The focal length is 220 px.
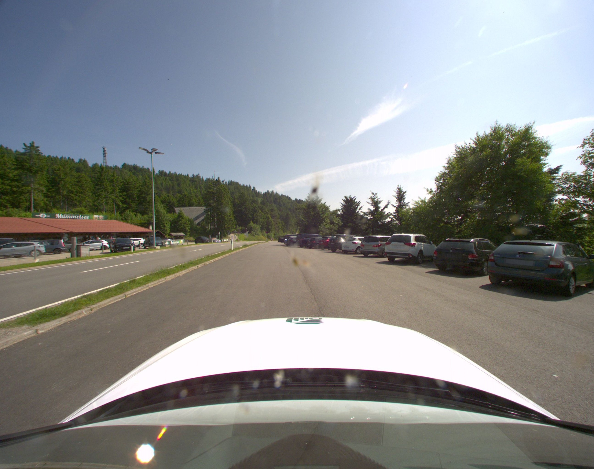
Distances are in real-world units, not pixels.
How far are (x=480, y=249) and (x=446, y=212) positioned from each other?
10.6m

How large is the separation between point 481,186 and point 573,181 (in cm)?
403

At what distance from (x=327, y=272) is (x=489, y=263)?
207 inches

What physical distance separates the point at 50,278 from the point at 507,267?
609 inches

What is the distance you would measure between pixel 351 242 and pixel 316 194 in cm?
2415

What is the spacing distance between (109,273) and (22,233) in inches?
1925

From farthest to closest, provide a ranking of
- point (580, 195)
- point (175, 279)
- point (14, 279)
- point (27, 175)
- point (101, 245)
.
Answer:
point (27, 175) > point (101, 245) > point (580, 195) > point (14, 279) > point (175, 279)

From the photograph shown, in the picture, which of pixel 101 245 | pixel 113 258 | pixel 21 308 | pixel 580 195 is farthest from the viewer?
pixel 101 245

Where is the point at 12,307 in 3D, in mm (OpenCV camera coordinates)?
(-6214, 1578, 4781)

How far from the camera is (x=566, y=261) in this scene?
5829 millimetres

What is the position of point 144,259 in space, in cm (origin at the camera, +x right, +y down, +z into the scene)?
(-1040, 171, 1477)

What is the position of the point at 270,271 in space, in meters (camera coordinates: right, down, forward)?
(-1.28, 1.57, 9.37)

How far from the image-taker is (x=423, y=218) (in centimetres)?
1918

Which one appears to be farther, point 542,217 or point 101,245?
point 101,245

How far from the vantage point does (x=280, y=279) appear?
762 cm

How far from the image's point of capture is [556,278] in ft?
18.4

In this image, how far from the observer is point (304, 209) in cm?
4176

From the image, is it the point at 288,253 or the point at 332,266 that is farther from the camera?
the point at 288,253

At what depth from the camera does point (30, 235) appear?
3957cm

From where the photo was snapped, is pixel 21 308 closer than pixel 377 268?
Yes

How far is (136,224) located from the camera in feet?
204

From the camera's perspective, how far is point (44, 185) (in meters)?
70.0

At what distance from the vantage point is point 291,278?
7.62 meters
